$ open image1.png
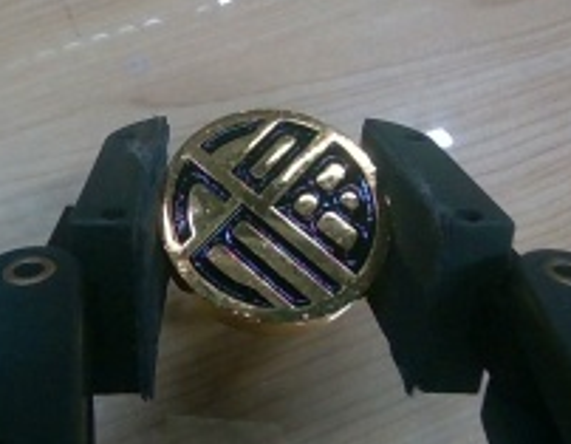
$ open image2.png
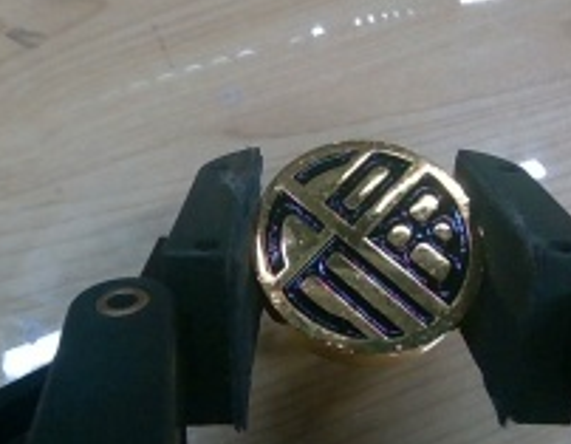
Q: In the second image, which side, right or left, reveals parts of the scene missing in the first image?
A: left
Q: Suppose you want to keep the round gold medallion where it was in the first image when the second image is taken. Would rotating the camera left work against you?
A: yes
